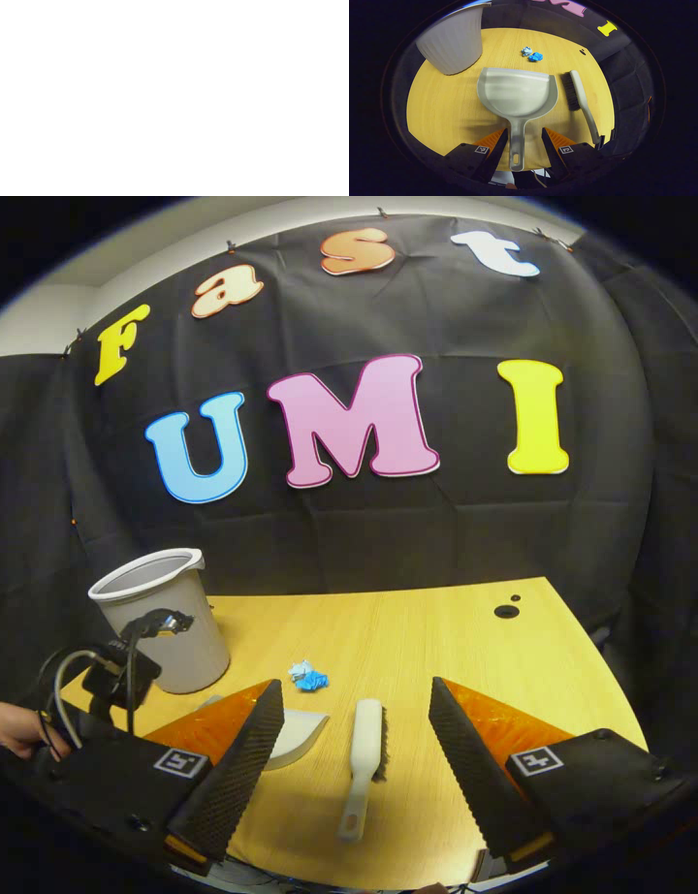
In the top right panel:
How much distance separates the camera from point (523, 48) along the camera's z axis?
0.27 metres

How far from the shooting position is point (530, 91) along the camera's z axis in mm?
231

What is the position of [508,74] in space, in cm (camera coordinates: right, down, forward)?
(-3.9, -7.6, 22.0)

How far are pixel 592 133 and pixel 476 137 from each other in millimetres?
299

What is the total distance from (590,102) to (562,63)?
21.4cm

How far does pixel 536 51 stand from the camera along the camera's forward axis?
0.30 meters

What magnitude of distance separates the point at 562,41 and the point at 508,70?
1.512 ft

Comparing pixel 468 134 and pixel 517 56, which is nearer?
pixel 468 134

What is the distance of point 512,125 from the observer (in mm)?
144

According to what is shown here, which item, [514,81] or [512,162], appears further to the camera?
[514,81]

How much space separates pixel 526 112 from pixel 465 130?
0.17m

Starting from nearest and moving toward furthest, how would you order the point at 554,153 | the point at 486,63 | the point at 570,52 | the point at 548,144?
the point at 554,153
the point at 548,144
the point at 486,63
the point at 570,52

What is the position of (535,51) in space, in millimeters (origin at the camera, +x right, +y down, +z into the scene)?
(51, -219, 299)

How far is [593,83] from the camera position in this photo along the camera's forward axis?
1.015ft

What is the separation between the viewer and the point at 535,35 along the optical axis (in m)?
0.35

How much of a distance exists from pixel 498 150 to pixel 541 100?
175 millimetres

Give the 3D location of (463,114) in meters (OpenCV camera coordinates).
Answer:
(-0.158, 0.044, 0.189)

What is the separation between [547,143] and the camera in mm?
111

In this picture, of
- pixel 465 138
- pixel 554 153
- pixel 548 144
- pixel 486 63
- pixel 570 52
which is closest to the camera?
pixel 554 153

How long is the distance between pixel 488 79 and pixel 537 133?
0.677ft

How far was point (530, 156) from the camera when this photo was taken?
185 millimetres

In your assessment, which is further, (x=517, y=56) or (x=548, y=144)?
(x=517, y=56)

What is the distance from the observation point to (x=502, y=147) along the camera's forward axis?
10.9 centimetres
